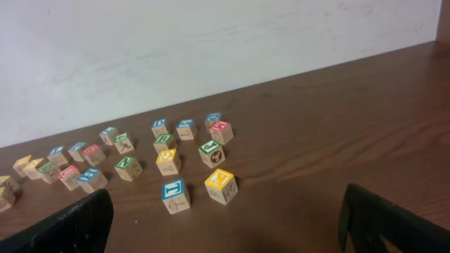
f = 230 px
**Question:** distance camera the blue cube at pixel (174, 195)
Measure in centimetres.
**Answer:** Approximately 29.8 cm

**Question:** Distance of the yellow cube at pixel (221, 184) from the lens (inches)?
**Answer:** Approximately 11.6 in

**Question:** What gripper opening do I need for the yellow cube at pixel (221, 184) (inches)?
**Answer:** Approximately 1.7 in

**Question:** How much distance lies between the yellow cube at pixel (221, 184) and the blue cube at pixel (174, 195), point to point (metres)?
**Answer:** Approximately 0.062 m

